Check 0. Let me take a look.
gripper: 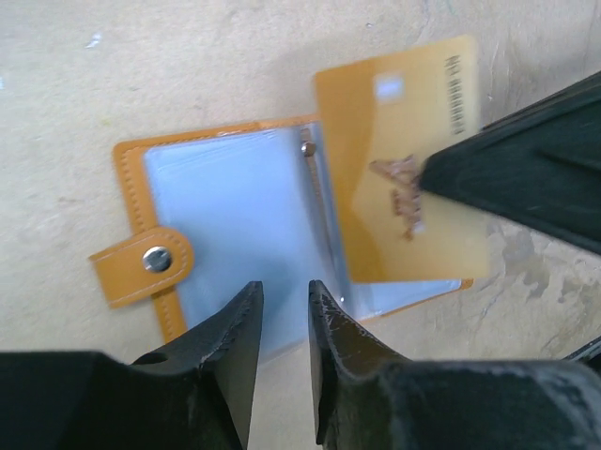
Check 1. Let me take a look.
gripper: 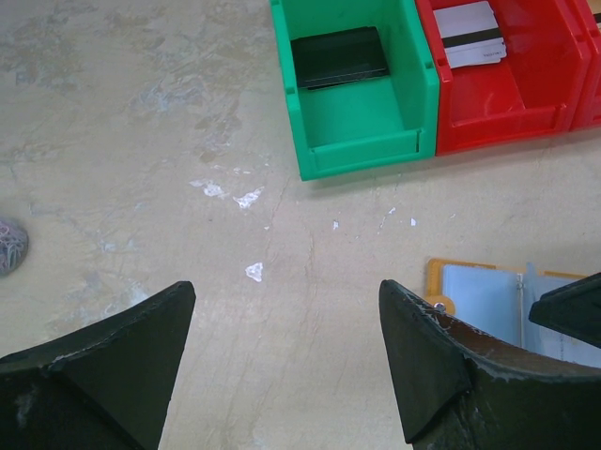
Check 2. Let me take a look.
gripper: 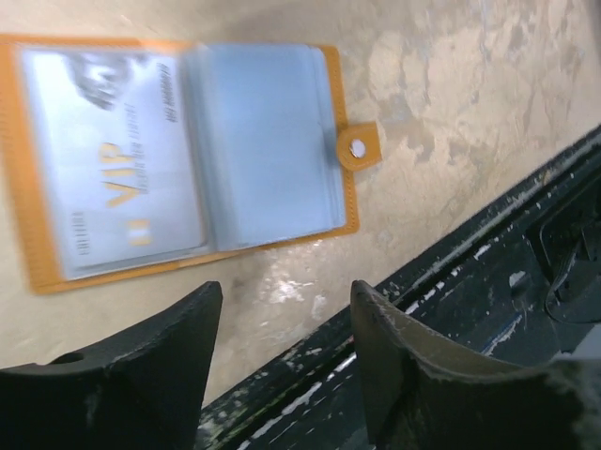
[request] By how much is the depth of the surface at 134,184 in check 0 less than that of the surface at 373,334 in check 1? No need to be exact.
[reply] 172 millimeters
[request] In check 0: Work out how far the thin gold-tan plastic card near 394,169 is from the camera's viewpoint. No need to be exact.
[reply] 132 millimeters
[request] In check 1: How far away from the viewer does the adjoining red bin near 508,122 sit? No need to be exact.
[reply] 311 millimeters
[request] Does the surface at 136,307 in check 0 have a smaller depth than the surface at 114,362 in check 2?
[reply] no
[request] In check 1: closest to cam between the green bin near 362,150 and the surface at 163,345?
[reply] the surface at 163,345
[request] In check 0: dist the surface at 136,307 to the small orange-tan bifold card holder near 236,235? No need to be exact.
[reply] 51 millimeters
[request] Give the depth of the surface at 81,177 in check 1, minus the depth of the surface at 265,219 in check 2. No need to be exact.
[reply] 190 millimeters
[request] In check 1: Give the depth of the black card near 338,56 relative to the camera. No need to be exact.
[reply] 378 millimeters
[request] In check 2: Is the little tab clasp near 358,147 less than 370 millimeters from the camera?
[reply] yes
